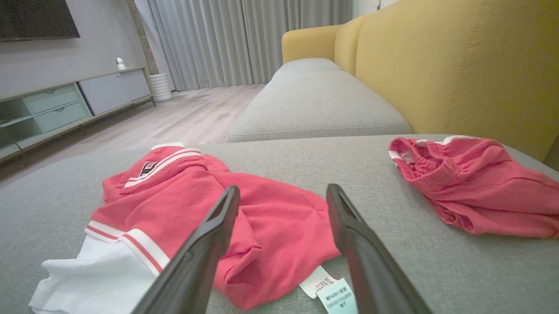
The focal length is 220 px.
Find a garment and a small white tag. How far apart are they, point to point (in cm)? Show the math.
Garment: at (491, 196), depth: about 19.6 cm
Small white tag: at (319, 280), depth: about 17.8 cm
Difference across the image: about 18.1 cm
Depth difference = 19.6 - 17.8 = 1.8 cm
Distance = sqrt(difference across the image^2 + depth difference^2) = sqrt(18.1^2 + 1.8^2) = 18.2 cm
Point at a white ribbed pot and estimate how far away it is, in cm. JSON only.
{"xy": [162, 93], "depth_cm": 305.2}
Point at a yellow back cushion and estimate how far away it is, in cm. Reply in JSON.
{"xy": [457, 57], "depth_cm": 44.7}
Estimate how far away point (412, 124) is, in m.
0.61
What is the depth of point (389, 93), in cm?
80.6
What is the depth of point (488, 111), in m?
0.46
